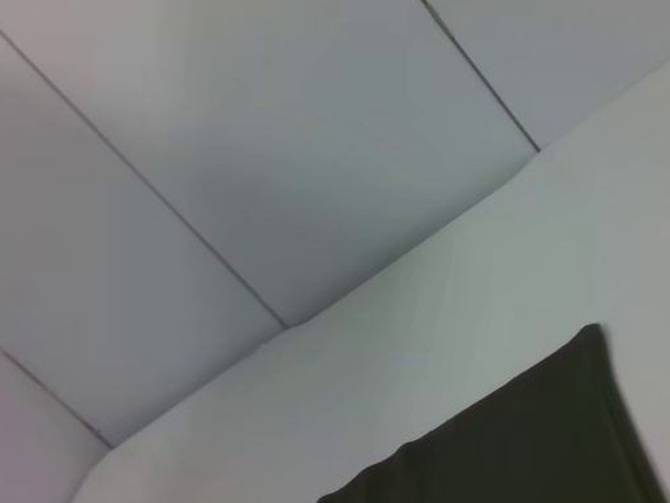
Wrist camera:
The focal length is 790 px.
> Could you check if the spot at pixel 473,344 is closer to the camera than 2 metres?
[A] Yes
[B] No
A
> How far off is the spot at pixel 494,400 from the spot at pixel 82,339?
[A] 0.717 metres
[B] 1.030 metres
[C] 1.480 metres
A
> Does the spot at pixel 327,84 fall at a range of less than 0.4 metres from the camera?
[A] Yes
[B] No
B
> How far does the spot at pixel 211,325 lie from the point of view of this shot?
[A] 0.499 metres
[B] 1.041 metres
B
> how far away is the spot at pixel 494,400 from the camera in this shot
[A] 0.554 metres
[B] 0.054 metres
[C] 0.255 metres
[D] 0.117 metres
A
